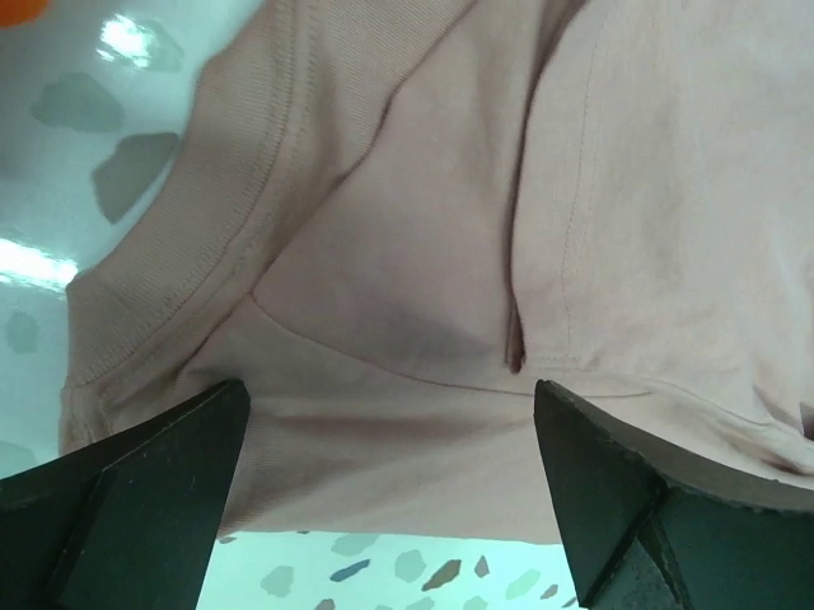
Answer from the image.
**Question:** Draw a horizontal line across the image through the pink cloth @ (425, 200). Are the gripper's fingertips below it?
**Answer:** Yes.

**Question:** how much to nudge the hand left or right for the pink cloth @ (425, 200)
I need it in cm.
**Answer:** That's 1.1 centimetres to the right.

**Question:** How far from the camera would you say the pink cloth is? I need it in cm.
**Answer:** The camera is 14.9 centimetres from the pink cloth.

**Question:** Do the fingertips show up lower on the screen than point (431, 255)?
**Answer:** Yes.

